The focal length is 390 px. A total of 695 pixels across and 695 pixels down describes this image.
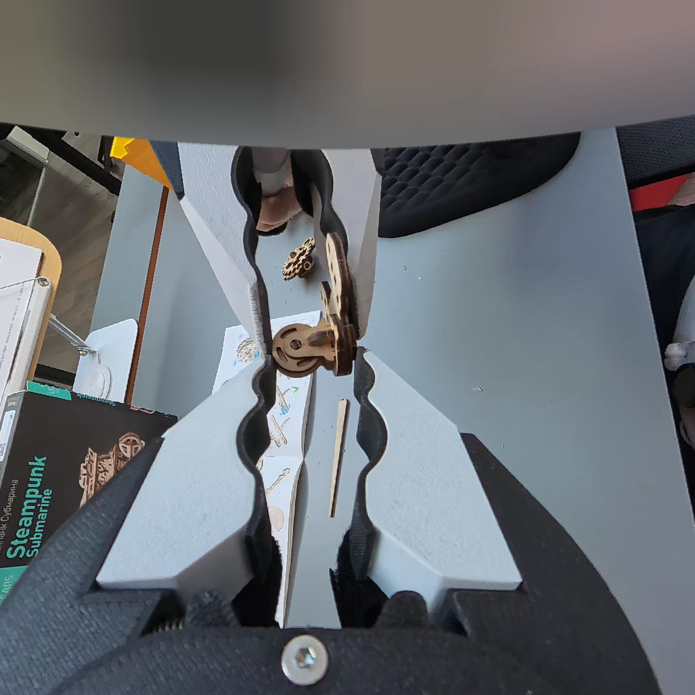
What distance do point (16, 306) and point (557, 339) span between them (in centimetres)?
57.7

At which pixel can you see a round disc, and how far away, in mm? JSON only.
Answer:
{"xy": [295, 352], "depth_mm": 142}

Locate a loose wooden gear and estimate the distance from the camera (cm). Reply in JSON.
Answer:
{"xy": [298, 260], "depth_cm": 41.6}

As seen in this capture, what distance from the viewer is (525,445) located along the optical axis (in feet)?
0.89

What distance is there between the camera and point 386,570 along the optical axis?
0.218ft

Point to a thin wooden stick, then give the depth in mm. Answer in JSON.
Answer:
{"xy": [337, 459], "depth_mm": 335}

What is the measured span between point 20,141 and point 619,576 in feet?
18.26

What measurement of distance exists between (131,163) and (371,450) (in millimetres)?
659

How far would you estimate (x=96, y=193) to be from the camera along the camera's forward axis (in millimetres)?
3103

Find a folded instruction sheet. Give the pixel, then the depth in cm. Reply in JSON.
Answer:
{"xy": [285, 419], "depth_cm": 37.4}

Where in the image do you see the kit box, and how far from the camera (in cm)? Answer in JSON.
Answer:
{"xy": [31, 504], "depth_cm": 30.4}

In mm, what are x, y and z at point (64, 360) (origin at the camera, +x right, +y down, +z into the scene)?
(-1907, 108, 2459)

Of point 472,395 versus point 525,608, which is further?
point 472,395

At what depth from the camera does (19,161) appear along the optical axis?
4164mm

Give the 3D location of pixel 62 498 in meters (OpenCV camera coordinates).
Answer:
(-0.266, 0.144, 0.326)

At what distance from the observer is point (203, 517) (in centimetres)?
6.8

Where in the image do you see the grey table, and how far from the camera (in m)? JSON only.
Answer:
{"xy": [504, 379], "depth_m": 0.295}

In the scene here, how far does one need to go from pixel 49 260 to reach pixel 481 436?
55.8cm

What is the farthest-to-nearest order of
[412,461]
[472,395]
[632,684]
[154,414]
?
[154,414], [472,395], [412,461], [632,684]

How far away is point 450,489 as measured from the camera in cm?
7.8

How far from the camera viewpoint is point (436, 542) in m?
0.07

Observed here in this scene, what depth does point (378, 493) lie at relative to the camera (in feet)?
0.25
